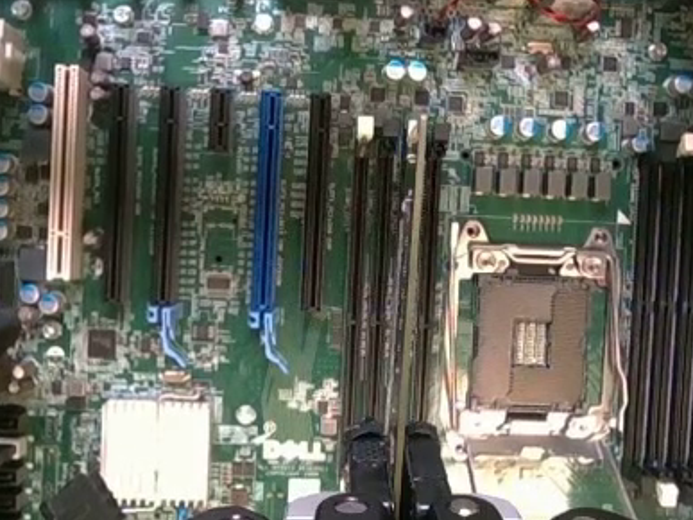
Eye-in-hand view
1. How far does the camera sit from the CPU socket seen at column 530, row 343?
Roughly 307 millimetres.
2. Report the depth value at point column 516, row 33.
Roughly 304 millimetres from the viewpoint.
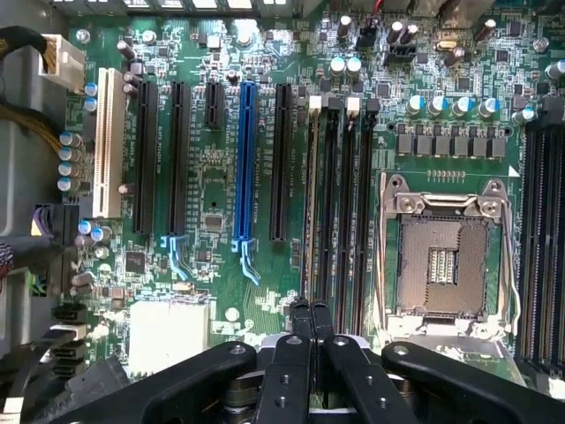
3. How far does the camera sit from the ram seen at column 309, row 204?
Roughly 204 millimetres.
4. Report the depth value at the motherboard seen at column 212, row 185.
Roughly 210 millimetres from the viewpoint.
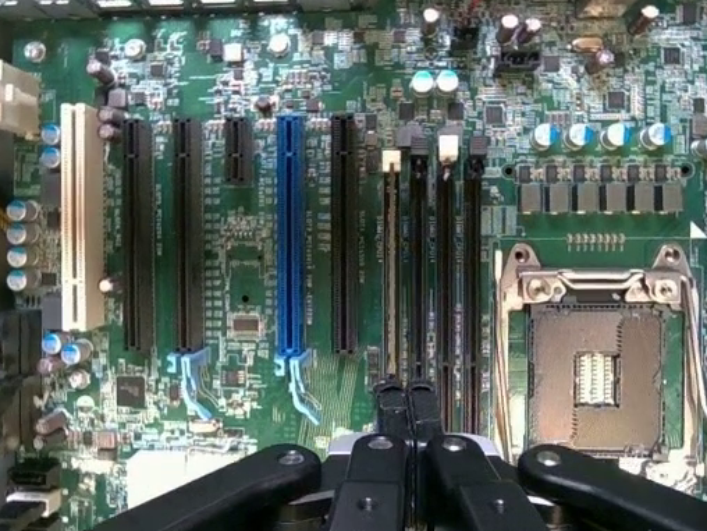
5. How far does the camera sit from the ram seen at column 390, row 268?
Roughly 210 millimetres.
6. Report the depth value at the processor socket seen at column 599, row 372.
Roughly 208 millimetres from the viewpoint.
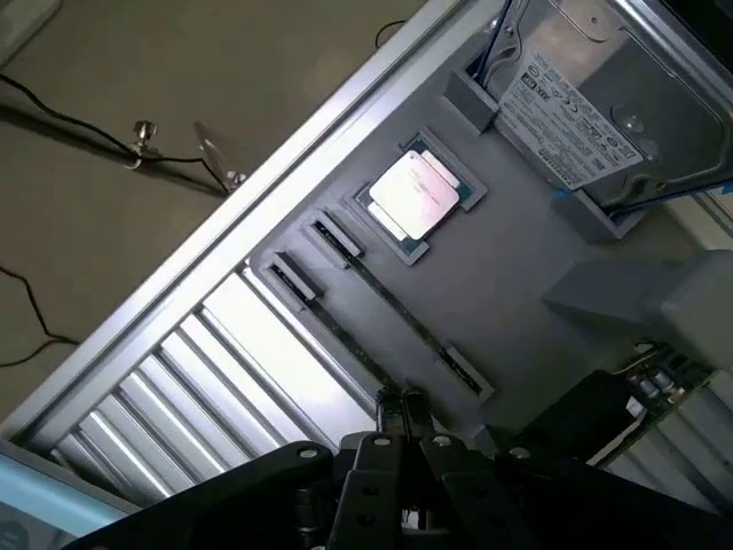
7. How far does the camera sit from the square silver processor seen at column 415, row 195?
Roughly 260 millimetres.
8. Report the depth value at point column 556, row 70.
Roughly 174 millimetres from the viewpoint.
